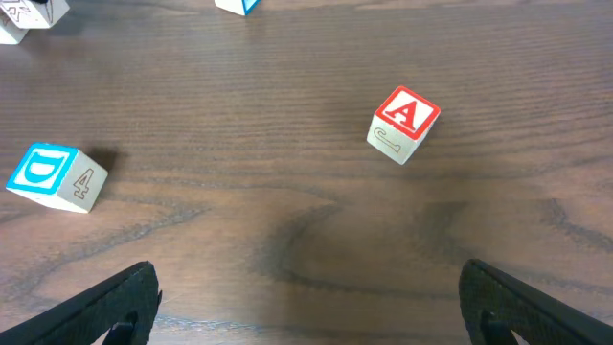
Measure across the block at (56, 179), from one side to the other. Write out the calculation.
Real size ≈ 3.6 cm
Edges: (46, 205), (70, 148)
Apparent size = √((70 - 46)² + (205 - 148)²) = 62 px
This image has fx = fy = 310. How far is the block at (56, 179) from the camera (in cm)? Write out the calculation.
Depth = focal length × real size / apparent size = 310 × 3.6 / 62 = 18.0 cm
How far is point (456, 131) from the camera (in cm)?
21.1
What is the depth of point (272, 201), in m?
0.192
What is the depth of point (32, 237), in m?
0.185
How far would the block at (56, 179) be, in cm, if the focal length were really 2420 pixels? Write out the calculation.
Depth = focal length × real size / apparent size = 2420 × 3.6 / 62 = 140.5 cm
